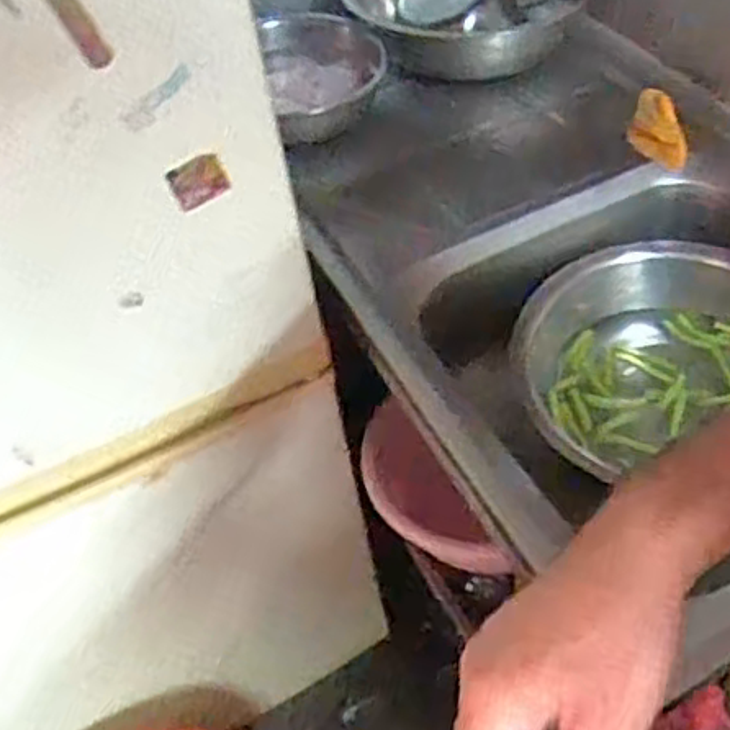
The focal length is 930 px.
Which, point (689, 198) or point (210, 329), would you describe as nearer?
point (210, 329)

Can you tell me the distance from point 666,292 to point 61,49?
728 millimetres

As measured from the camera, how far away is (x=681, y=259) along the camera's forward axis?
1078 millimetres

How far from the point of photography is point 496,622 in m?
0.388

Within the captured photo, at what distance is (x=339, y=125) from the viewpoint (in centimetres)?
114.0

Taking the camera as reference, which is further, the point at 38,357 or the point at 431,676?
the point at 431,676

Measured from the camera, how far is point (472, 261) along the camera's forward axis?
106.4 cm

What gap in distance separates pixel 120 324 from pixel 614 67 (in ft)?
2.752

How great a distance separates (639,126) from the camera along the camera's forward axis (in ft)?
3.633

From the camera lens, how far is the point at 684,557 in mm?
348

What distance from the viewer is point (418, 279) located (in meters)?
1.044

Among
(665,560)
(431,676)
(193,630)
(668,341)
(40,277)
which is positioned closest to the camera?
(665,560)

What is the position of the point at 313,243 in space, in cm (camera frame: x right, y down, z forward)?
(-5.4, -13.0, 98.6)

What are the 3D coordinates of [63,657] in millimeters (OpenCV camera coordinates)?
(-375, 361, 1260)

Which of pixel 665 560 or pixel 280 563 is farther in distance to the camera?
pixel 280 563

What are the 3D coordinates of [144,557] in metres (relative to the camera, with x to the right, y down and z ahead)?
(-0.280, 0.243, 1.266)

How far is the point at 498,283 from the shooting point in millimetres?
1076

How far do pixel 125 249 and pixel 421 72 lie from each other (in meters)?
0.633

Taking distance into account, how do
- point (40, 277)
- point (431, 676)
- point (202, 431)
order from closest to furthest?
point (40, 277)
point (202, 431)
point (431, 676)

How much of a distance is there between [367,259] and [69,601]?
0.587 meters

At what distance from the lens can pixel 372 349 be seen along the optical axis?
92.6 cm

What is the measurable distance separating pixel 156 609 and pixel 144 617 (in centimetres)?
1.7

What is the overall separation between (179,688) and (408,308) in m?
0.653
